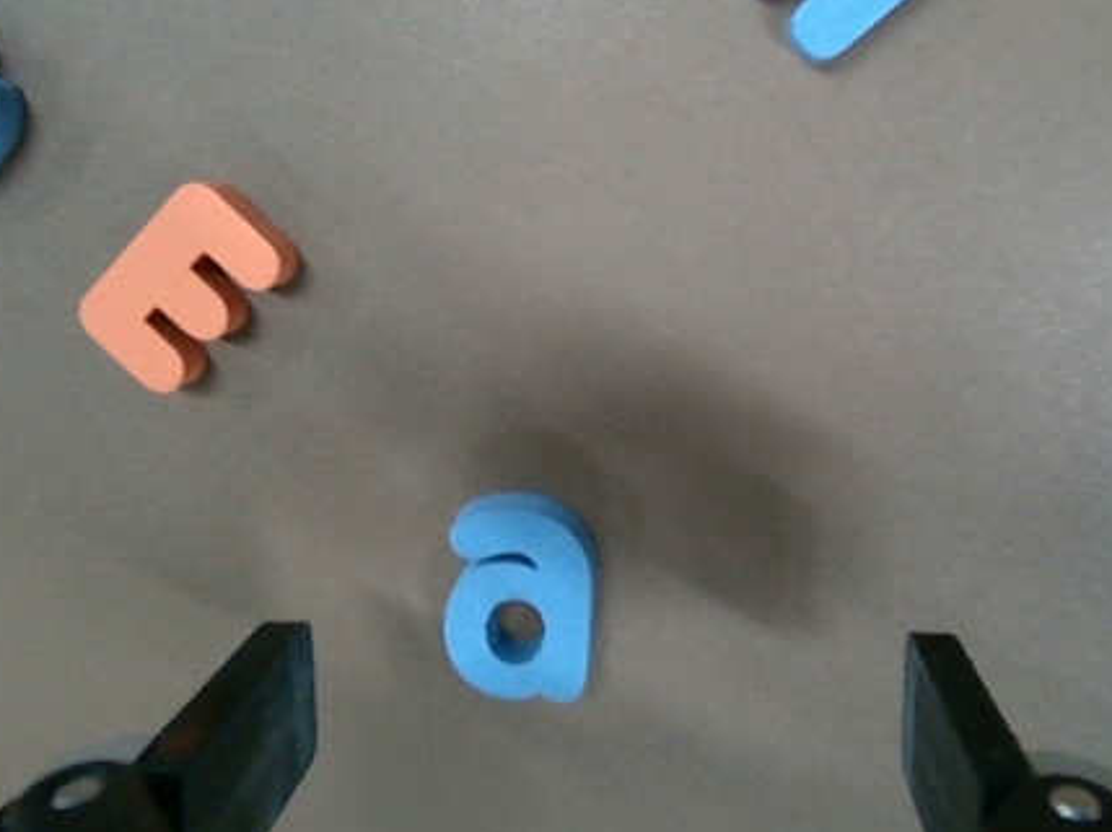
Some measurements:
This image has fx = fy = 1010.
[request] Would the orange letter be cut away before the middle if you cropped the photo bit by bit from its right side?
[reply] no
[request] Laying a cloth over one half of the frame, right or left, which half leaves the orange letter uncovered?
[reply] right
